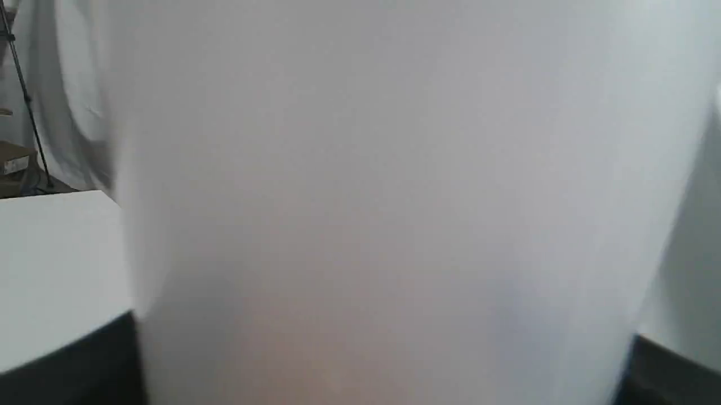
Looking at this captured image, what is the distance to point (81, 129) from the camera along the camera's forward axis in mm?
2371

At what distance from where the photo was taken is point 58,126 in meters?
2.46

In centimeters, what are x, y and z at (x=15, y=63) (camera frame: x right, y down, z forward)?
(-175.6, -64.3, 255.6)

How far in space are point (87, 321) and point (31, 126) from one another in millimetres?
2444

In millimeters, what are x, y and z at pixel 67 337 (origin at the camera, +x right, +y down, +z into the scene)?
(-351, 176, 603)

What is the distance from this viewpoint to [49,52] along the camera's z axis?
7.907 ft

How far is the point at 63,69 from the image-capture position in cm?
237.4

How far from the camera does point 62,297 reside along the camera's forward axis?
0.67 metres

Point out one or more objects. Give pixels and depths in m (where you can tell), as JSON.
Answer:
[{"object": "tripod leg", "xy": [26, 95], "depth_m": 2.565}, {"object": "bottle", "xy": [360, 197]}]

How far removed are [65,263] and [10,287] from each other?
0.298 feet

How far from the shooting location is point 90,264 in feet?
2.47

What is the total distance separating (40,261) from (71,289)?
80mm

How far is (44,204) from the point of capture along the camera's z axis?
86.6cm

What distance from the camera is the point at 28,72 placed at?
99.44 inches

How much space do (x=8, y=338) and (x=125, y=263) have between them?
0.735 feet
